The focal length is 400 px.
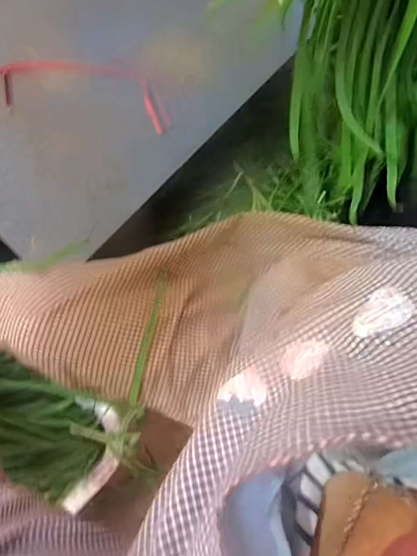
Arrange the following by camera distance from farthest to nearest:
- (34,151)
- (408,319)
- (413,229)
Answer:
(34,151), (413,229), (408,319)

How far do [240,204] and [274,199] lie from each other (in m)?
0.07

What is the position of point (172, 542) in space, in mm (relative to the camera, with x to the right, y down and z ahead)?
(-21, 147, 236)

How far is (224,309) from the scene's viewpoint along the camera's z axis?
518mm

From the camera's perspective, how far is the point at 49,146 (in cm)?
58.6

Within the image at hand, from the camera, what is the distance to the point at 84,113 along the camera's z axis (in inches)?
23.05

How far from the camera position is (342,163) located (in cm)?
45.4

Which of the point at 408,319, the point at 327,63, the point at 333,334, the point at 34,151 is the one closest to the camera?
the point at 408,319

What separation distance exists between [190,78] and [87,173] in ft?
0.71

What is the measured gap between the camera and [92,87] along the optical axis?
582 millimetres

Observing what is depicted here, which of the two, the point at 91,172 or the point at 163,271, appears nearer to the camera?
the point at 163,271

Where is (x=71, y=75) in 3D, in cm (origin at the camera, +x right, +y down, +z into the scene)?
(-20.8, -30.7, 58.3)

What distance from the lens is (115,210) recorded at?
60.3 centimetres

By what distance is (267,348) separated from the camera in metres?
0.33

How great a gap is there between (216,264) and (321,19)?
0.979ft

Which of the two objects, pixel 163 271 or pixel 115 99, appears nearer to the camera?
pixel 163 271

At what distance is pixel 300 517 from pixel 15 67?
658mm

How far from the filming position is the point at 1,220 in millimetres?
579

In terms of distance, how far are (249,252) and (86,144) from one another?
0.30m

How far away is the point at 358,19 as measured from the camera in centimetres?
34.3

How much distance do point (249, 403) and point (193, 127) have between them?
1.488ft

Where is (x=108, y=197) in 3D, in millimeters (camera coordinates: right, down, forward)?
(-153, -123, 602)

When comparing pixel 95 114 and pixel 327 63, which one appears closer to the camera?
pixel 327 63
